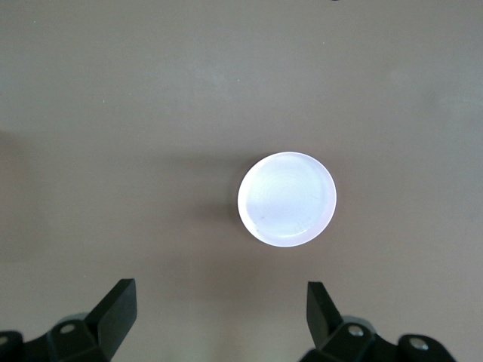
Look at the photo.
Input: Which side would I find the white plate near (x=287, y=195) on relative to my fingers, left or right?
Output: Looks like right.
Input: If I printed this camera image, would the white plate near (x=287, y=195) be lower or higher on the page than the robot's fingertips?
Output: In the camera image, the white plate near (x=287, y=195) appears higher than the robot's fingertips.
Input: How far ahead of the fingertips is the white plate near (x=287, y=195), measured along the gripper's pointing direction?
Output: Still 39.7 centimetres.
